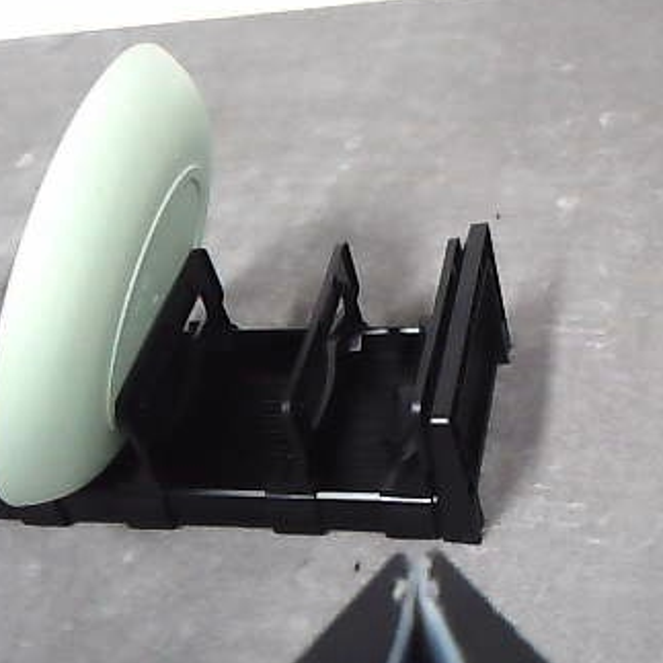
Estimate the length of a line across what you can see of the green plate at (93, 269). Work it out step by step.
Physical span ≈ 17.9 cm
Opposite edges: (9, 502), (178, 63)
Span in the image = sqrt((178 - 9)^2 + (502 - 63)^2) = 470 px
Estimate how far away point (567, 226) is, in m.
0.513
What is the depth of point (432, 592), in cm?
11.4
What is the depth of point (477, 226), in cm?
40.6
